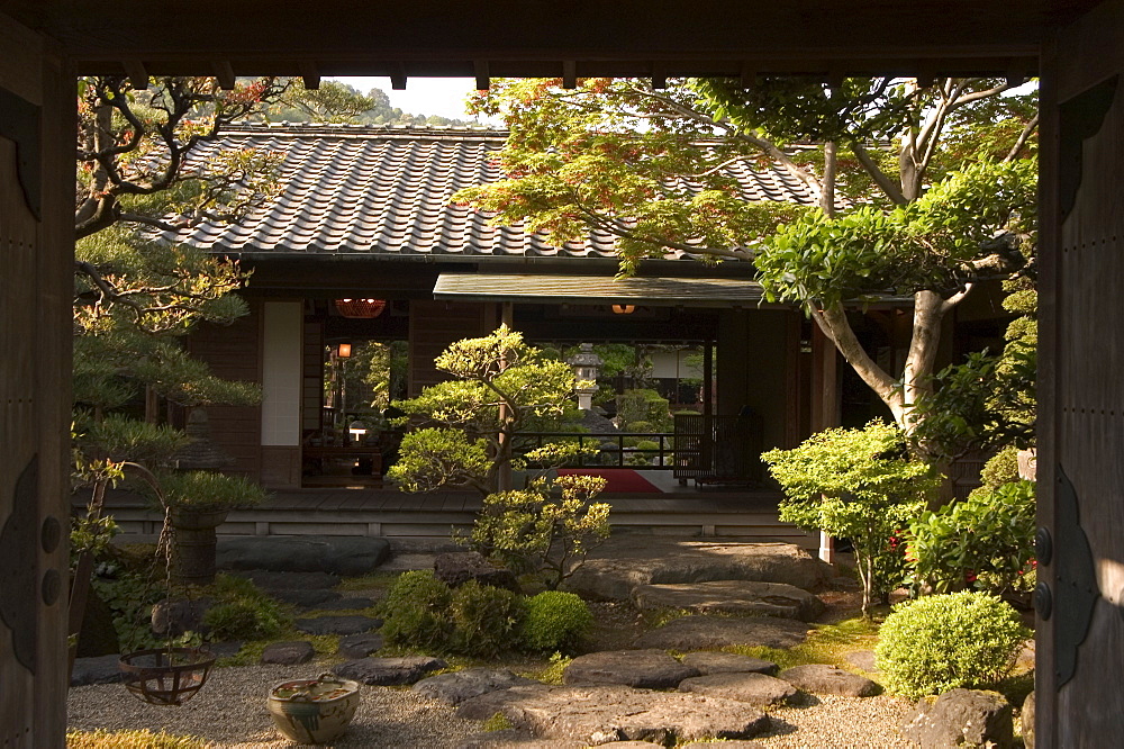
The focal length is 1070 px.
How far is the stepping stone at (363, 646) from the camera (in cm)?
739.8
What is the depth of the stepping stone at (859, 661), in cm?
709.8
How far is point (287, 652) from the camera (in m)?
7.242
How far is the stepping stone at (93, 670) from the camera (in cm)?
676.2
